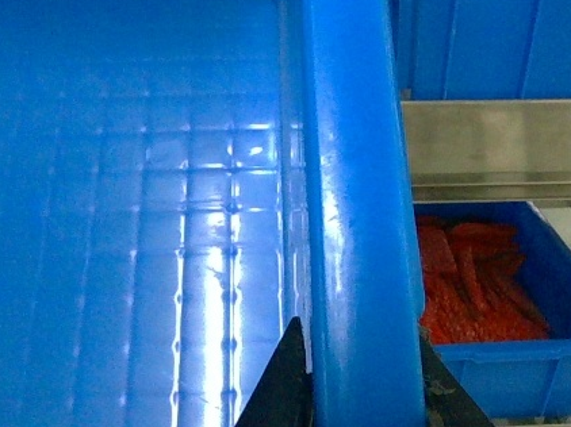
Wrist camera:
Point (x=447, y=423) and point (x=282, y=299) differ in depth, and the closer of them is point (x=447, y=423).
The nearer to the camera, of point (x=525, y=379) and point (x=376, y=204), is point (x=376, y=204).
The camera sees point (x=379, y=300) at a depth of three inches.
The z-distance from the camera to point (x=66, y=324) is nine inches.
